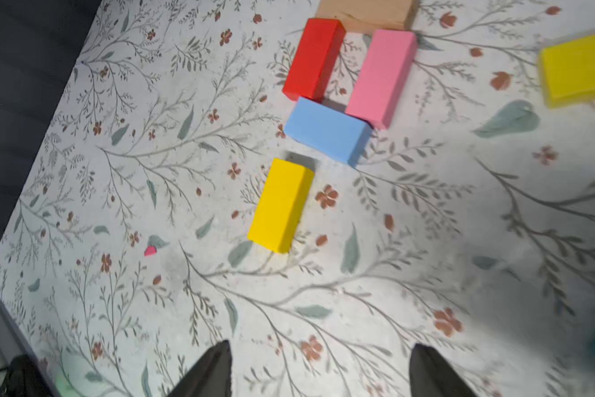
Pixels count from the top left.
TCP to the yellow block near (281, 205) along tool axis = 128 millimeters
the yellow block near (281, 205) L/R = left
